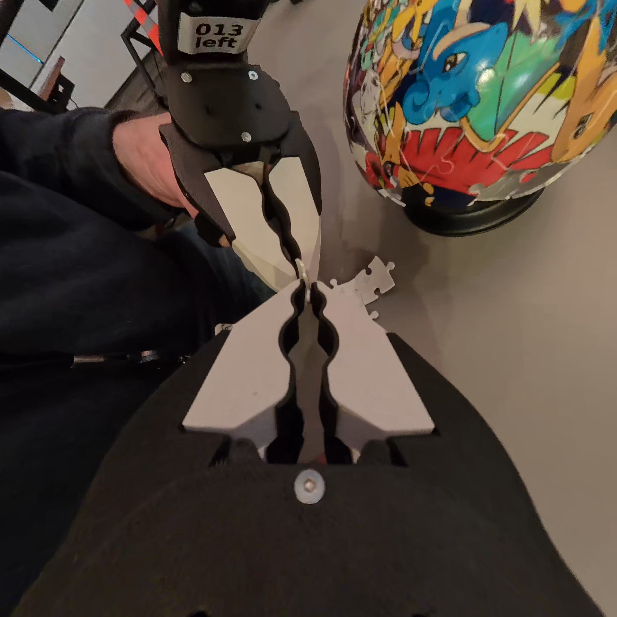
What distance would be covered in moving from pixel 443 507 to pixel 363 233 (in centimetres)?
20.6

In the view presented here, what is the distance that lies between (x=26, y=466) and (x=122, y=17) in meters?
4.763

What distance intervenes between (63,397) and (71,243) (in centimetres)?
12.3

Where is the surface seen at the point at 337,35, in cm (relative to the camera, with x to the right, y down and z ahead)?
(3.8, -35.4, 33.6)

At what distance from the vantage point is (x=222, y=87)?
0.503ft

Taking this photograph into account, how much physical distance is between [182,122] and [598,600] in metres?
0.297

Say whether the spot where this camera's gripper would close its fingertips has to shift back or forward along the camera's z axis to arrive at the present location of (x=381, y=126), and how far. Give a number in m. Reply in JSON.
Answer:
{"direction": "back", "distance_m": 0.039}

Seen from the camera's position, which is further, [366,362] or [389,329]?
[389,329]

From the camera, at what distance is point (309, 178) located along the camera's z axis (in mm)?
172

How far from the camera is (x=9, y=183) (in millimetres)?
199

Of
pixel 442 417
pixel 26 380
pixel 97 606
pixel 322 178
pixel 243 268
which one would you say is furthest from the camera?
pixel 243 268

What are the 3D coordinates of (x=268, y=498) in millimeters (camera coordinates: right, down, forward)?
(-7, 35, 48)

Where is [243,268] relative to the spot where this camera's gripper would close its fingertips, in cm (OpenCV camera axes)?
(-8.2, -3.5, 17.5)

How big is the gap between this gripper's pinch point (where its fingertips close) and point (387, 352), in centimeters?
7.7

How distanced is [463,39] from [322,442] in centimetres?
21.7

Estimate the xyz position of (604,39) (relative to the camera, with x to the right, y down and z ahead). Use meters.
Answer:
(0.091, -0.083, 0.080)

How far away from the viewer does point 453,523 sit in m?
0.045

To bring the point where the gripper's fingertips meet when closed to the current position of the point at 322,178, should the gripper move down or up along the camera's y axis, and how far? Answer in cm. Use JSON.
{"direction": "up", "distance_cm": 12.2}

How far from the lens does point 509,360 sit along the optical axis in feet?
0.486

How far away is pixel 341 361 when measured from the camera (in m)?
0.083

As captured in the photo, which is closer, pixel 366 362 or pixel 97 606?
pixel 97 606

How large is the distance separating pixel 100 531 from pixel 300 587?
37 mm

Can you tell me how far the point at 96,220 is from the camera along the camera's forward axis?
0.242 metres

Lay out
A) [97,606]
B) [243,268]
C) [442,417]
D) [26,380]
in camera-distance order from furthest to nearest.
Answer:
[243,268]
[26,380]
[442,417]
[97,606]

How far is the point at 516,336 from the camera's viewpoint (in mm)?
150

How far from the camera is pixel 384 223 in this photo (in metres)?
0.217

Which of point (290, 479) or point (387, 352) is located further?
point (387, 352)
